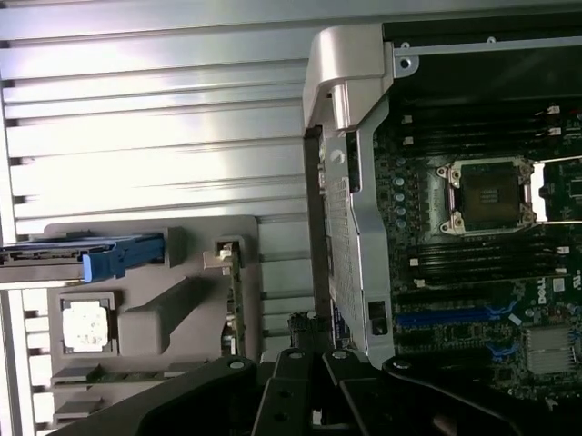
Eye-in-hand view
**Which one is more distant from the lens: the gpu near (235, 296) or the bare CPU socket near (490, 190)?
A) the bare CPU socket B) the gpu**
A)

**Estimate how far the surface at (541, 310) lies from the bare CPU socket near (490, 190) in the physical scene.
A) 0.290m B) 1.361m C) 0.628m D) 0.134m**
D)

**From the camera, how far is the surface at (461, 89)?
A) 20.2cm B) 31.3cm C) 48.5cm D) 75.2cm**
B)

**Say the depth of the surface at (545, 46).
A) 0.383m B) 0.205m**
B)

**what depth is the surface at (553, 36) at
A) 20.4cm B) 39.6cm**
A)

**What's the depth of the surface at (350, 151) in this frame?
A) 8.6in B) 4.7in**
A)

